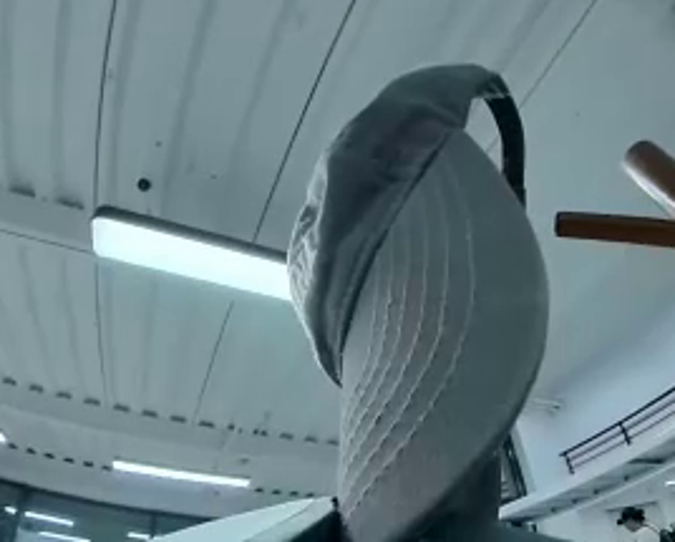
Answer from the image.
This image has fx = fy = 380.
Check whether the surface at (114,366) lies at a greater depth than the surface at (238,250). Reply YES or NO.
YES
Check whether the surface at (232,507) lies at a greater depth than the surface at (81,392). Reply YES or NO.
YES
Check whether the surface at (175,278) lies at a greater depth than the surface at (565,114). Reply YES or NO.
YES
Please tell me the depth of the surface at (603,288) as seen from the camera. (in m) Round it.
I'd say 2.1 meters.
